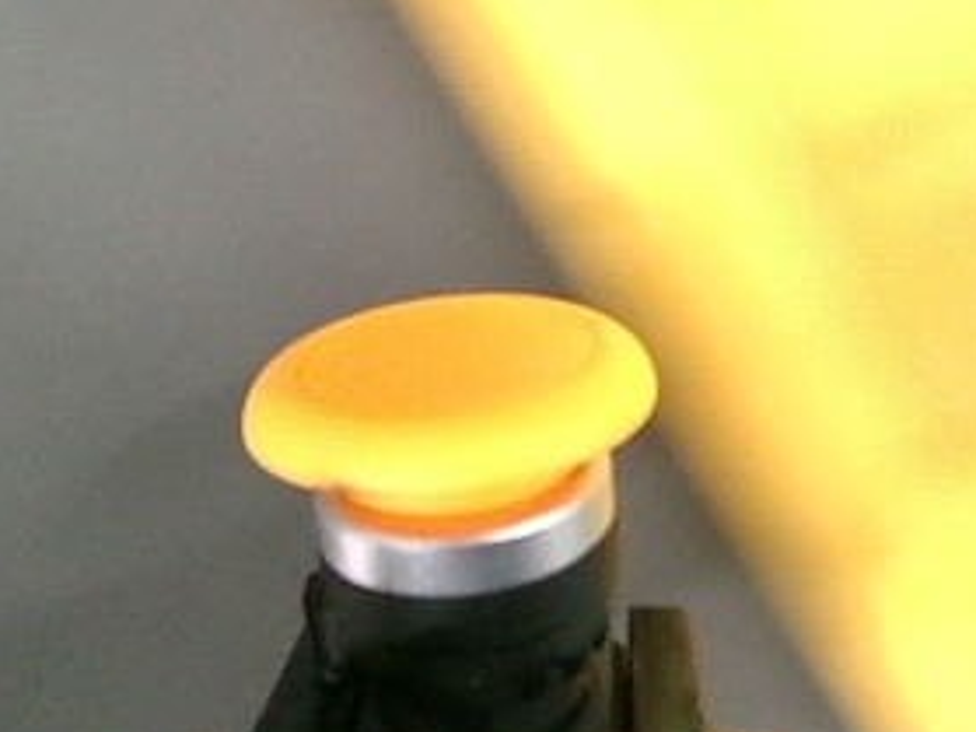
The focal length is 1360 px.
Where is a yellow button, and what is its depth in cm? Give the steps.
Pixel: (435, 411)
Endpoints: (246, 434), (652, 383)
Apparent span = sqrt((652 - 246)^2 + (434 - 383)^2) = 409 px
Real span: about 3.9 cm
Depth = focal length * real span / apparent span = 1360 * 3.9 / 409 = 13.0 cm
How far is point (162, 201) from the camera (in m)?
0.203
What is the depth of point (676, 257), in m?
0.181
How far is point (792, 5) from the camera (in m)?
0.200
